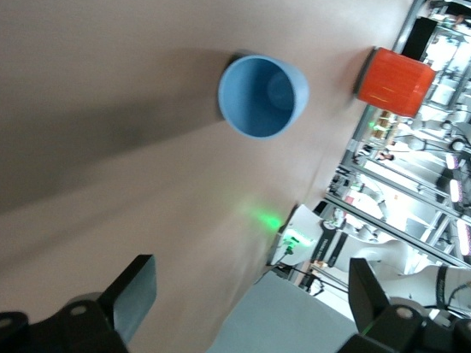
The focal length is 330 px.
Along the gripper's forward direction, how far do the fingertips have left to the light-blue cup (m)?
0.240 m
